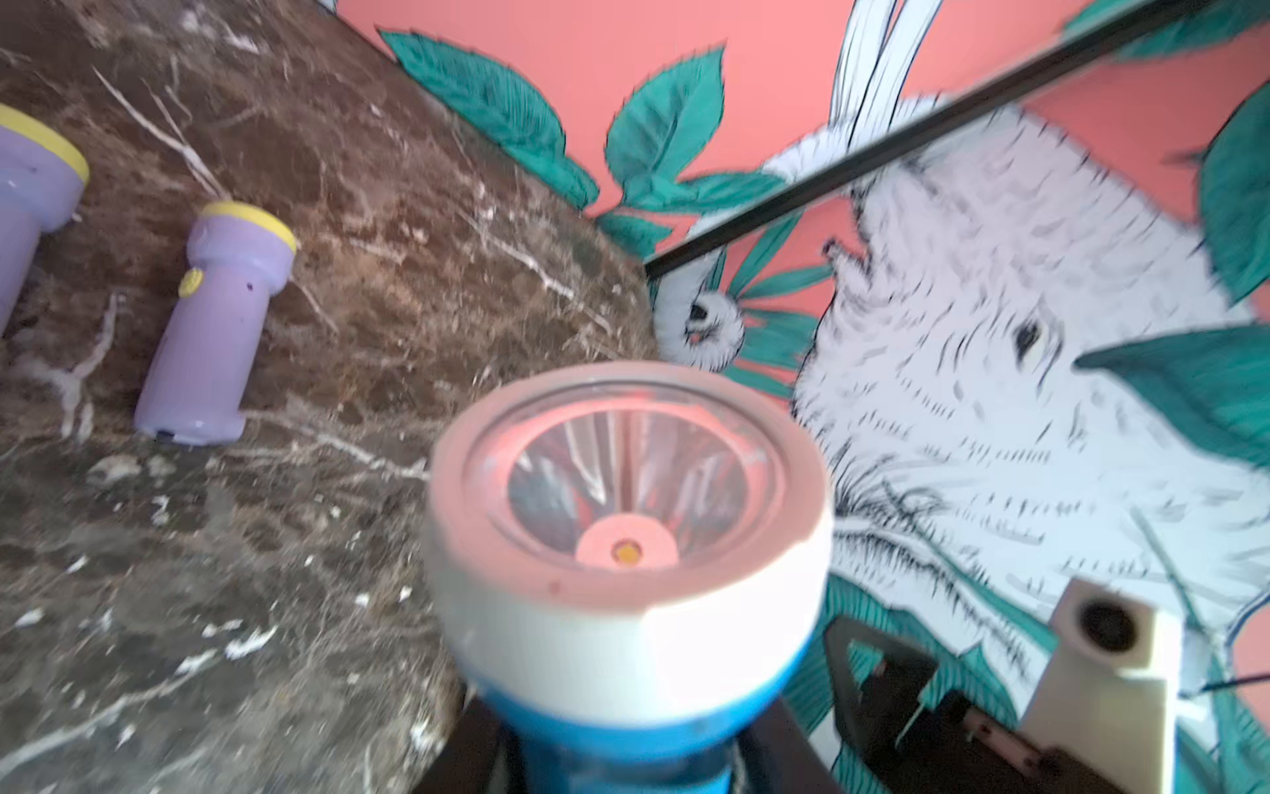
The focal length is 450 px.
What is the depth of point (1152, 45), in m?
0.553
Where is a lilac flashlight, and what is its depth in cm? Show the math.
Position in the image: (240, 249)
Edge pixels: (182, 443), (253, 206)
Apparent span = √((253 − 182)² + (443 − 206)²) = 247 px
Physical span ≈ 12.4 cm
Depth = focal length × physical span ÷ apparent span = 450 × 12.4 ÷ 247 = 22.6 cm
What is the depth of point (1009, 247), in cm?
59.6
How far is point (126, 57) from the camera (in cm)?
25.6
